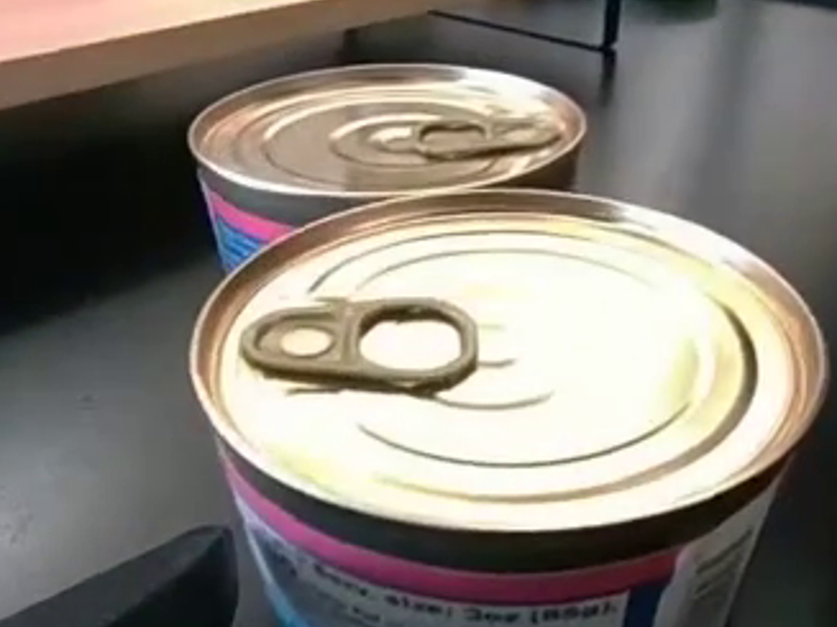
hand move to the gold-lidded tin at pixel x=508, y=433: Left: 1 cm, up: 2 cm, back: 1 cm
